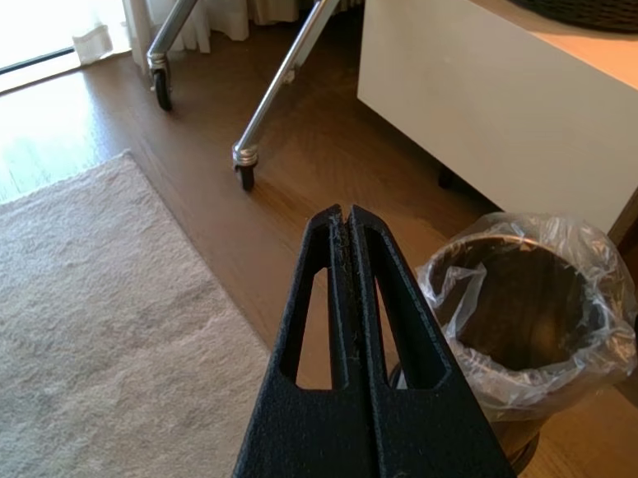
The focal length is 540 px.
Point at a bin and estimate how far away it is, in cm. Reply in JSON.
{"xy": [524, 310], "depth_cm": 69.2}
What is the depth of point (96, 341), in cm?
90.8
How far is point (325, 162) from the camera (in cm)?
120.7
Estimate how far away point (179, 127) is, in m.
1.297
